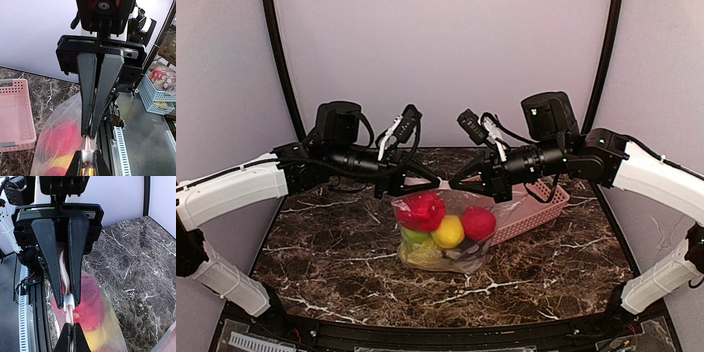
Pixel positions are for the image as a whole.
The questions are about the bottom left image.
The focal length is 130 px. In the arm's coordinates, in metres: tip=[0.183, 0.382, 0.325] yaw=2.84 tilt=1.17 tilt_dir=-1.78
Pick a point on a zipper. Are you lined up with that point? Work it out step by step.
Zipper: at (69, 317)
Where the gripper would land if lowered straight down: (94, 347)
Gap right in the picture ~ 0.000 m
Gap up in the picture ~ 0.008 m
Picture right, in the arm's axes = (cos(yaw), sin(yaw)) = (cos(2.84), sin(2.84)) = (-0.955, 0.297)
Picture up, in the arm's axes = (-sin(yaw), cos(yaw)) = (-0.297, -0.955)
Move = gap right * picture right + gap up * picture up = 0.000 * (-0.955, 0.297) + 0.008 * (-0.297, -0.955) = (-0.002, -0.008) m
Target = tip + move = (0.183, 0.382) + (-0.002, -0.008) = (0.181, 0.374) m
Distance to move = sqrt((-0.002)**2 + (-0.008)**2) = 0.008 m
Lined up (within 0.02 m)? 0.008 < 0.02, so yes
